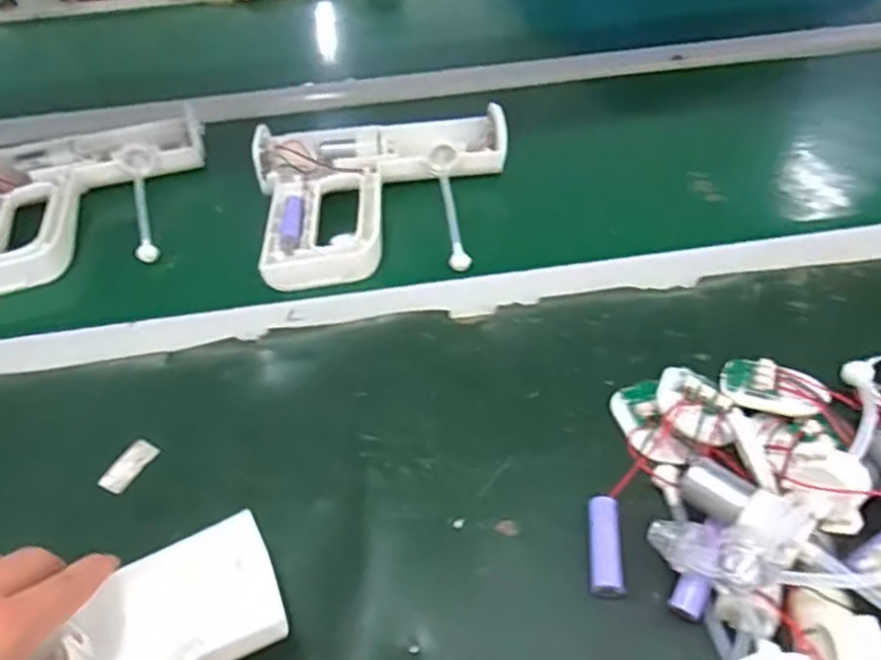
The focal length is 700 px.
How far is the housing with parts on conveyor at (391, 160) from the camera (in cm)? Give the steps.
Endpoints: (256, 176), (507, 151)
Real span ≈ 20.7 cm
Span in the image = √((507 - 256)² + (176 - 151)²) = 252 px
Distance = focal length · real span / span in the image = 700 · 20.7 / 252 = 57.5 cm
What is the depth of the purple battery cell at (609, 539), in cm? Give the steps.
Endpoints: (601, 494), (608, 597)
Real span ≈ 5.3 cm
Span in the image = √((608 - 601)² + (597 - 494)²) = 103 px
Distance = focal length · real span / span in the image = 700 · 5.3 / 103 = 36.0 cm
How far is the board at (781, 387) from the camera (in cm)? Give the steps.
Endpoints: (718, 377), (832, 399)
Real span ≈ 6.9 cm
Span in the image = √((832 - 718)² + (399 - 377)²) = 116 px
Distance = focal length · real span / span in the image = 700 · 6.9 / 116 = 41.6 cm
